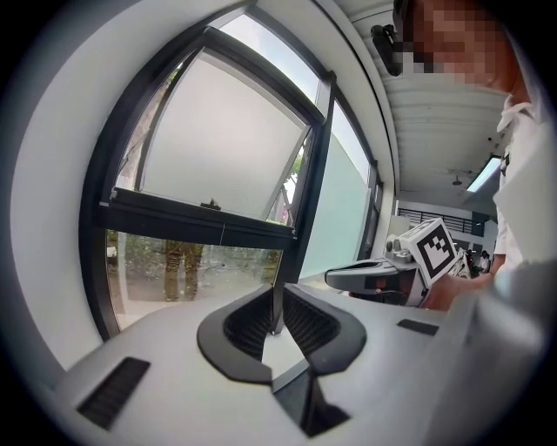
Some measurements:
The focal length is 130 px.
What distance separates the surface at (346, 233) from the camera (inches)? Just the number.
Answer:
60.7
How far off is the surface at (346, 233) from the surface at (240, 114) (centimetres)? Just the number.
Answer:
161.8
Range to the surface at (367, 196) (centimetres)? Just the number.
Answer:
192.0
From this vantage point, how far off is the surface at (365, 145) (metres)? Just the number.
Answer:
1.600
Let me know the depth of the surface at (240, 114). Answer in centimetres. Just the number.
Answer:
57.4
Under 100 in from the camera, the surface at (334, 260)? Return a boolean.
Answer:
True
